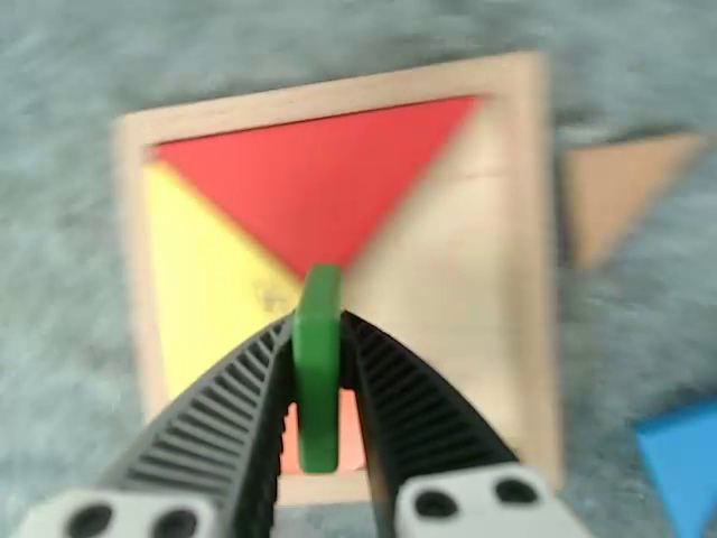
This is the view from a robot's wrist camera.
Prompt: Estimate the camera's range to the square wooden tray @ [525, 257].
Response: roughly 14.1 cm

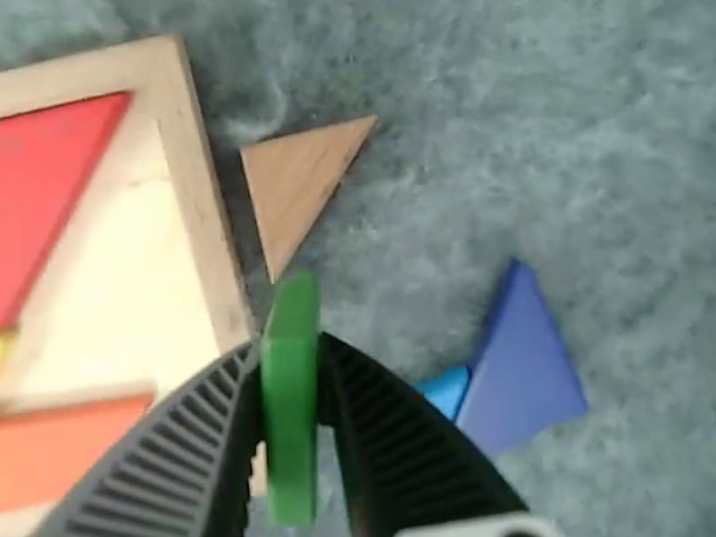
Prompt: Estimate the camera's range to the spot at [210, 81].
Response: roughly 15.0 cm

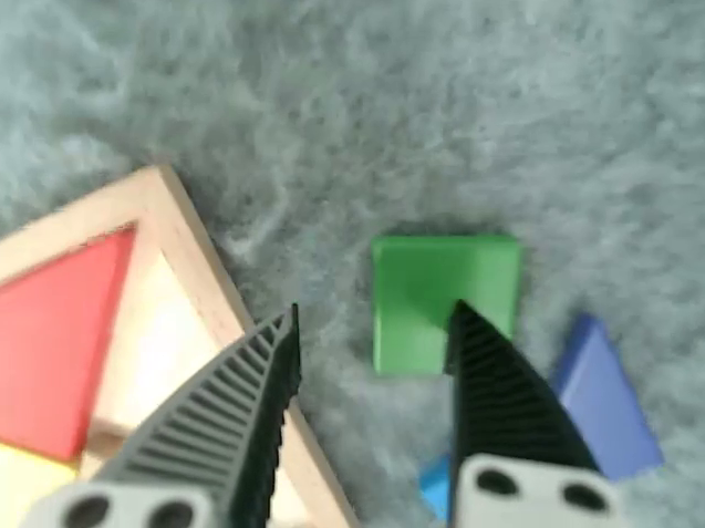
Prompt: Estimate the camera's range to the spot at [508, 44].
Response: roughly 11.5 cm

